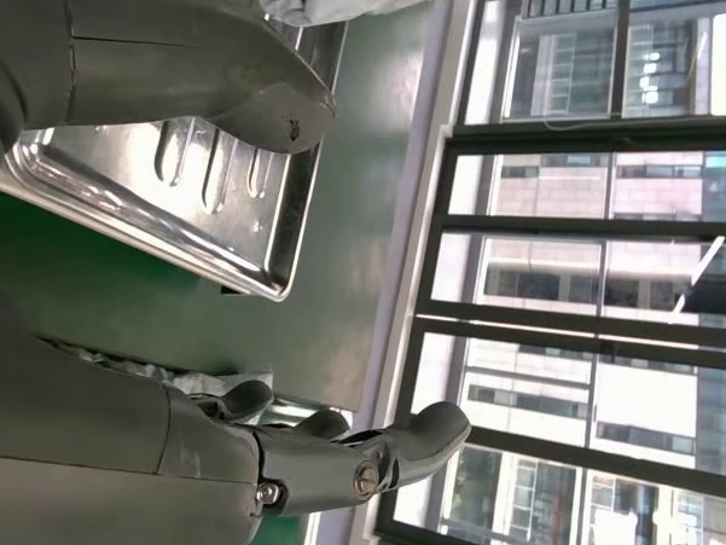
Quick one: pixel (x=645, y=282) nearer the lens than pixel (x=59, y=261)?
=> No
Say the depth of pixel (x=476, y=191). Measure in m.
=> 3.32
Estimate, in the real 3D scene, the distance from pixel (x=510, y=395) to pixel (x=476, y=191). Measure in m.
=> 1.26
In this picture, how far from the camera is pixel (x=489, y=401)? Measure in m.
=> 2.94
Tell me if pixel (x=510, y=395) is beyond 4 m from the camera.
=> No
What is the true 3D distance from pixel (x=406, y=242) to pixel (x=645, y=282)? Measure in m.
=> 1.27
